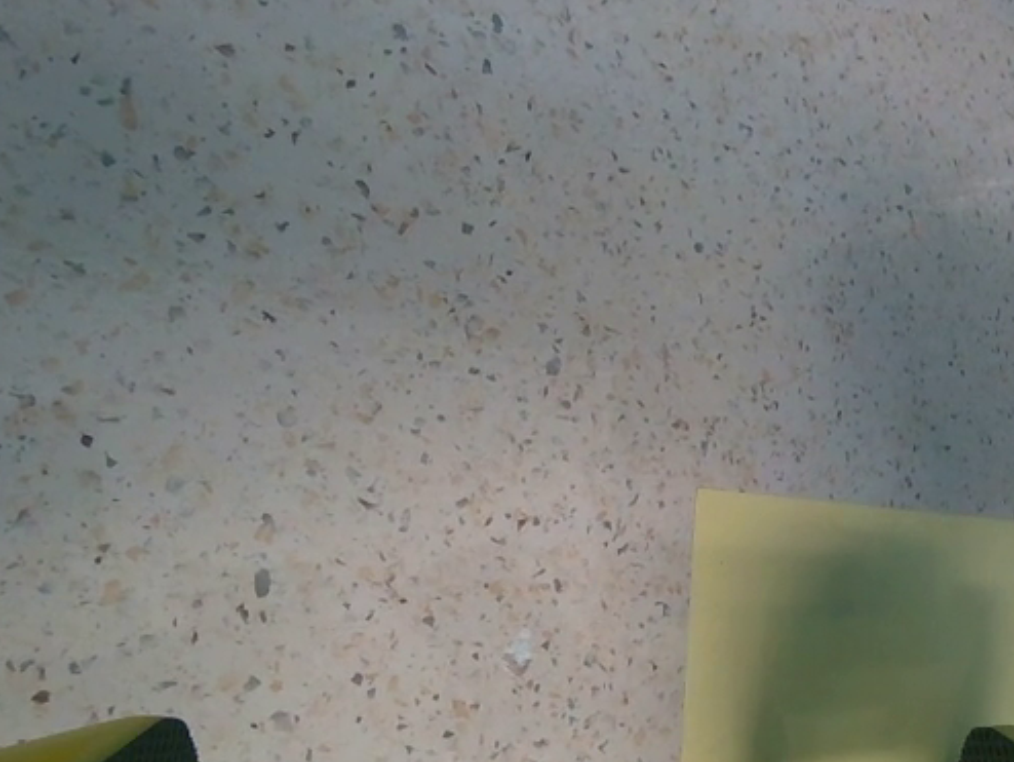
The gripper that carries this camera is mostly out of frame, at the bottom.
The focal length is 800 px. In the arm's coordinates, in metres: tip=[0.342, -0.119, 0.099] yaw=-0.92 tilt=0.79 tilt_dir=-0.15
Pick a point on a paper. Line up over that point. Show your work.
Paper: pixel (859, 633)
Where the gripper would land: (323, 647)
Offset right in the image ≈ 0.180 m
Offset up in the image ≈ -0.014 m
Image right, in the arm's axes = (cos(yaw), sin(yaw)) = (cos(-0.92), sin(-0.92)) = (0.606, -0.796)
Image up, in the arm's axes = (-sin(yaw), cos(yaw)) = (0.796, 0.606)
Move = offset right * image right + offset up * image up = 0.180 * (0.606, -0.796) + (-0.014) * (0.796, 0.606) = (0.098, -0.152) m
New position = tip + move = (0.342, -0.119) + (0.098, -0.152) = (0.440, -0.271) m
Distance to move = sqrt(0.098^2 + (-0.152)^2) = 0.181 m
Already lined up (within 0.02 m)? 0.181 >= 0.02, so no
